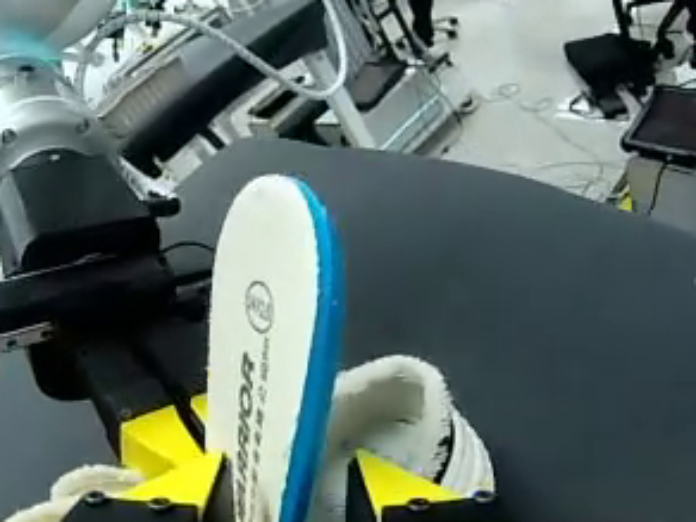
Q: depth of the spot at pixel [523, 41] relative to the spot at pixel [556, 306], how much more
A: approx. 2.11 metres
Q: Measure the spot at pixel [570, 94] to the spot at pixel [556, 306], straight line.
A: approx. 1.90 metres
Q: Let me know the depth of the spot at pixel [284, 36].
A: approx. 1.25 metres
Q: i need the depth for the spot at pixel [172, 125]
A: approx. 1.15 metres
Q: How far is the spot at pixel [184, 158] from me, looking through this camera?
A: approx. 1.33 metres
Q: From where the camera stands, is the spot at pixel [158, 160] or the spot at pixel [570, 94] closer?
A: the spot at pixel [158, 160]
